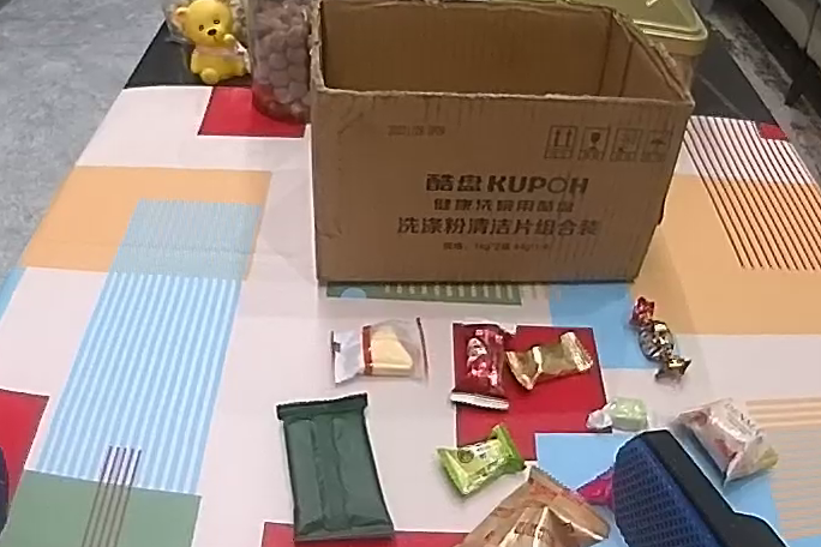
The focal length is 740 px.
[request] The left gripper takes the brown cardboard box at (483,139) and the right gripper takes the dark green packet at (329,452), both held across their width. Which gripper is closed further, right arm or left arm?
[reply] right arm
[request] Which is horizontally closer to the image's left edge, the dark green packet at (329,452) or the red wrapper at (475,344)?
[reply] the dark green packet
[request] If a scanner read this picture from top to bottom, which of the red wrapper or the dark green packet at (329,452) would get scanned last?
[reply] the dark green packet
[request] Using pixel coordinates with the origin at the top-left corner, does the red wrapper have a smaller x value than the dark green packet at (329,452)?
[reply] no
